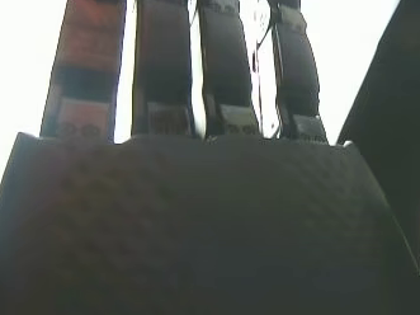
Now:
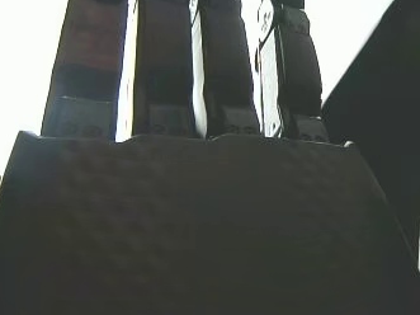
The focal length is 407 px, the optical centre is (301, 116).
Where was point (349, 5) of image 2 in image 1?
[343, 39]
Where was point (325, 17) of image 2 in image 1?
[322, 54]
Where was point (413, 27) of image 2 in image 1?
[407, 49]
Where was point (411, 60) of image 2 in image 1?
[412, 80]
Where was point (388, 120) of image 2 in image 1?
[401, 141]
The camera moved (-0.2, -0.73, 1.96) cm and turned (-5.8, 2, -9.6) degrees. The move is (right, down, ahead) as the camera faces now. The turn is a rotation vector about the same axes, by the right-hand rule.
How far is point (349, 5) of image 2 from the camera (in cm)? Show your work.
Match in image 1: (343, 39)
Lens distortion: small
With the camera's turn undone = (343, 39) rotated by (5.8, -2, 9.6) degrees = (346, 3)
Parallax in x = 346 − 349 = -3 px, too small to triangulate
Depth ≈ 51.3 cm
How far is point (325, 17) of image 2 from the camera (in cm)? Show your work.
Match in image 1: (322, 54)
Lens distortion: small
With the camera's turn undone = (322, 54) rotated by (5.8, -2, 9.6) degrees = (322, 15)
Parallax in x = 322 − 325 = -3 px, too small to triangulate
Depth ≈ 50.7 cm
